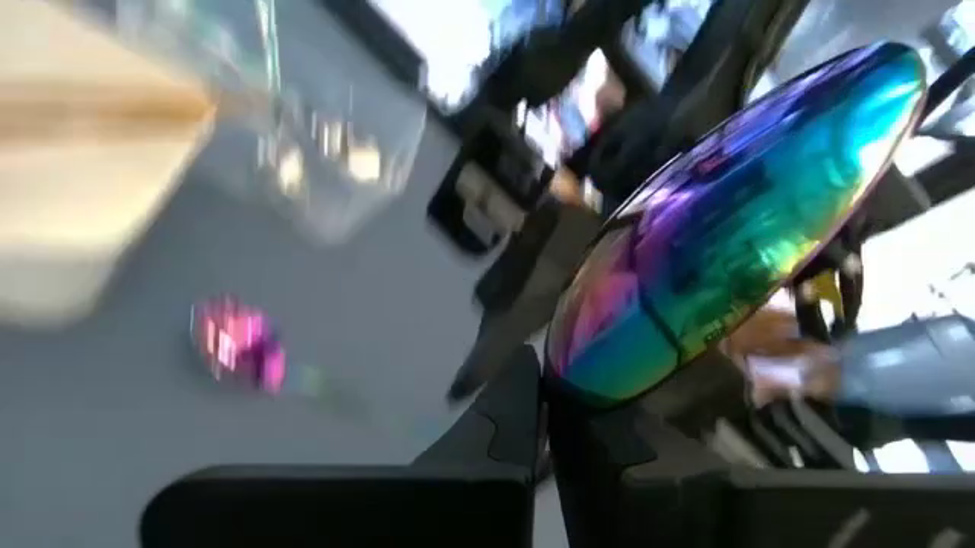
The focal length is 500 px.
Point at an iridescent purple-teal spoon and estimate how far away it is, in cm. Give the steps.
Pixel: (732, 229)
Edges: (552, 377), (917, 54)
Span in the image = √((917 - 552)² + (377 - 54)²) = 487 px
Real span ≈ 7.0 cm
Distance from the camera = focal length × real span / span in the image = 500 × 7.0 / 487 = 7.2 cm
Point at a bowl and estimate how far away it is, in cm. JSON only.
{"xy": [572, 379], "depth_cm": 7.9}
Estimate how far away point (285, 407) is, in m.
0.304
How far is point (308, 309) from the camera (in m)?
0.349
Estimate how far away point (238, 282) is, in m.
0.326
